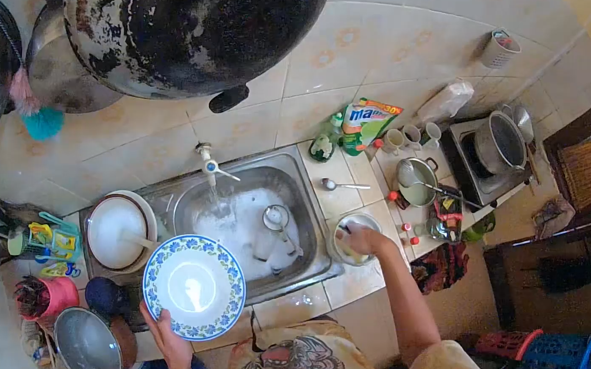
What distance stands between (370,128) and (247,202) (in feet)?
1.49

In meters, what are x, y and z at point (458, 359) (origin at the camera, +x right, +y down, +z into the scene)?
(0.243, 0.254, 0.261)

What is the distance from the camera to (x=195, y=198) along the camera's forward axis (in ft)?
2.56

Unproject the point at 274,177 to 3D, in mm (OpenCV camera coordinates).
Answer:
(-65, -23, 831)

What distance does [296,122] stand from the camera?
677mm

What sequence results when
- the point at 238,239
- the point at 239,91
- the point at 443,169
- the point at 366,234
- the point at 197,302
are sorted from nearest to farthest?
the point at 239,91
the point at 197,302
the point at 366,234
the point at 238,239
the point at 443,169

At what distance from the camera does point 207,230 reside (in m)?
0.80

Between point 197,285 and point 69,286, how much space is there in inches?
22.18

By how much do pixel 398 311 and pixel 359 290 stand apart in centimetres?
25.0

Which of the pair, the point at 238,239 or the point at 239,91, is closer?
the point at 239,91

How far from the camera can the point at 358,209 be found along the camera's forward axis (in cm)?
75.4

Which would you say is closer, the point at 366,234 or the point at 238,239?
the point at 366,234

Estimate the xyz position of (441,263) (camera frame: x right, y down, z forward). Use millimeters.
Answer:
(1032, 548, 1573)

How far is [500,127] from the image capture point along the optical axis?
81.4cm

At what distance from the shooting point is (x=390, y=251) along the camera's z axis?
0.49 metres

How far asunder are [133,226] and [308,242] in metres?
0.51

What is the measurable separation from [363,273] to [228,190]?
0.50 metres

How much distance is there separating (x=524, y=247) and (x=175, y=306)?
244.7cm

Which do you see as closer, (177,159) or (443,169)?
(177,159)

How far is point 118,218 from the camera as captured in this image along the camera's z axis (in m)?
0.57

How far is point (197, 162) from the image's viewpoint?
2.130ft

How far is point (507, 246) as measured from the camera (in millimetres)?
1573

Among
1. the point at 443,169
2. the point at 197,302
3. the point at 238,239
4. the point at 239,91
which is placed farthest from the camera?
the point at 443,169
